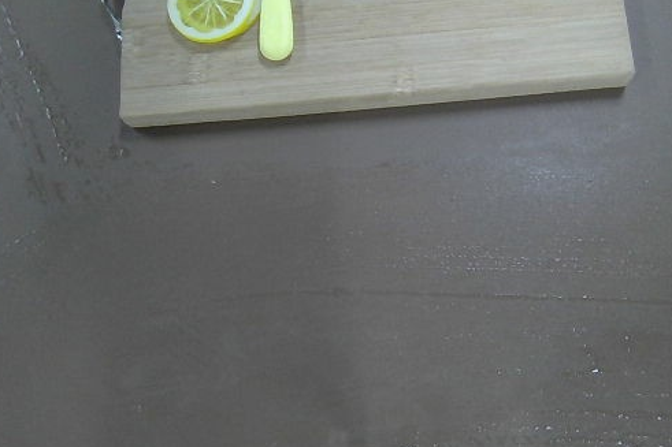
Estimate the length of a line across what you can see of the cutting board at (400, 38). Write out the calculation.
Physical size ≈ 32.7 cm
Edge pixels: (123, 38), (627, 38)
Apparent size = 627 − 123 = 504 px
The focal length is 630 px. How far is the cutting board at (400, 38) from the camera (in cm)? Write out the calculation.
Depth = focal length × physical size ÷ apparent size = 630 × 32.7 ÷ 504 = 40.9 cm
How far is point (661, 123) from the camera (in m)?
0.401
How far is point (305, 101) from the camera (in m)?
0.407
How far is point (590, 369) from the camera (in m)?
0.374
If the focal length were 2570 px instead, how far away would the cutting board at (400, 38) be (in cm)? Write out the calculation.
Depth = focal length × physical size ÷ apparent size = 2570 × 32.7 ÷ 504 = 166.7 cm
